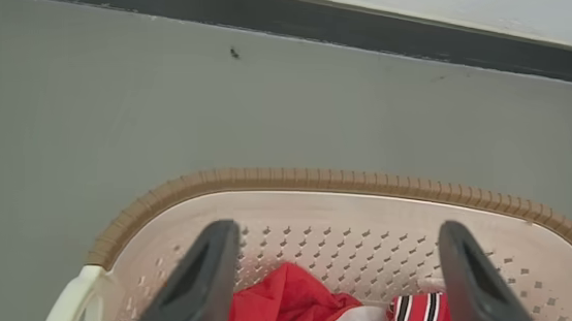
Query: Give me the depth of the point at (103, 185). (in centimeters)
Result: 40.8
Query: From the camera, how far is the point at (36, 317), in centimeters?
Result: 34.6
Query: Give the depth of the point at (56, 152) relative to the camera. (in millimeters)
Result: 417
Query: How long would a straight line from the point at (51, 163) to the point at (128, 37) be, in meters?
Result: 0.146
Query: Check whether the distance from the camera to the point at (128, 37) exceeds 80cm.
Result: Nope
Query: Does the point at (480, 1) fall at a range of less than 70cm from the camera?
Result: Yep
